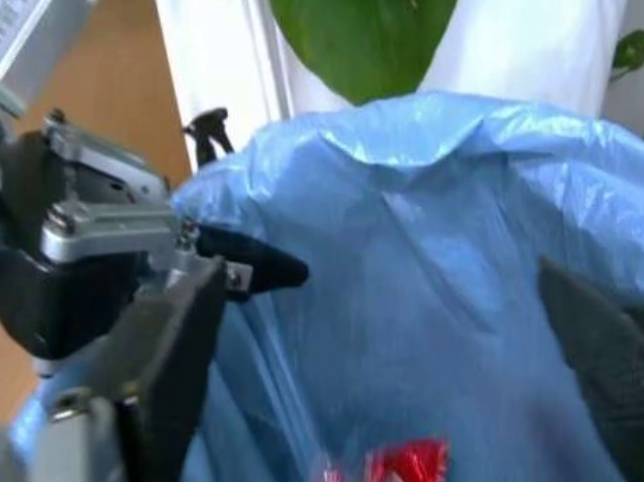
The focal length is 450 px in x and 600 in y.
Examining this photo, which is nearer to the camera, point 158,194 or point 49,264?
point 49,264

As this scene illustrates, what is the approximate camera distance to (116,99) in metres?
0.880

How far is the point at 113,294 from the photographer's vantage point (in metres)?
0.150

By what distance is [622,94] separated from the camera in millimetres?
707

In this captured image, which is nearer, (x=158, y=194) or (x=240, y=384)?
(x=158, y=194)

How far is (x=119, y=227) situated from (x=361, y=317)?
0.129 m

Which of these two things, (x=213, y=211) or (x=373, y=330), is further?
(x=373, y=330)

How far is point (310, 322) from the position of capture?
23.5 cm

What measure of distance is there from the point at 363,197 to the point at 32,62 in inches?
4.78

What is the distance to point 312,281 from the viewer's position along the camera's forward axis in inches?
8.83

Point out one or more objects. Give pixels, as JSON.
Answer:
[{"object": "light-blue bag", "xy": [493, 218]}]

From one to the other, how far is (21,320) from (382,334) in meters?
0.161

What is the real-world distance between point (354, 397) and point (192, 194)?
12.8 cm

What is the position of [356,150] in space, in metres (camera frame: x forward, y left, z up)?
(0.173, -0.013, 0.026)

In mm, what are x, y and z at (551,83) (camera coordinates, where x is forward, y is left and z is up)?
(376, -192, 99)

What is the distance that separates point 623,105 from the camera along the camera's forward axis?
2.334ft

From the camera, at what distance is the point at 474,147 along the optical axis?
16.0 cm

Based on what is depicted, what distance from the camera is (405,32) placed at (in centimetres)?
25.9
